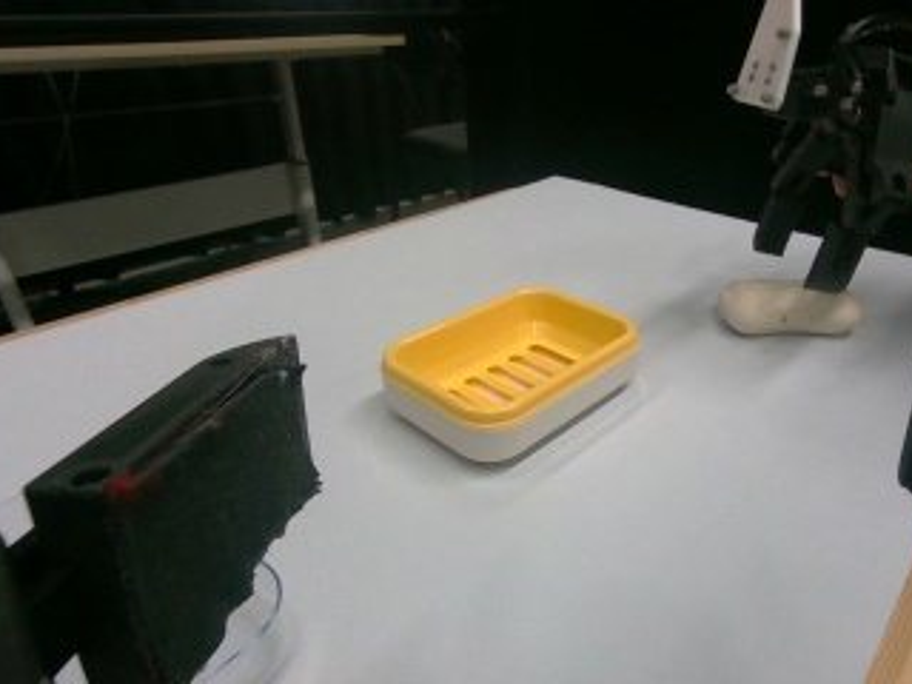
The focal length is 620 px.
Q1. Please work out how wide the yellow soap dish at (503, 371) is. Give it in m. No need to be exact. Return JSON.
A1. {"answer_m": 0.14}

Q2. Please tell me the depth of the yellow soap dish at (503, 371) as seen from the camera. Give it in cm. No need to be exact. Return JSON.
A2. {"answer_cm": 36}

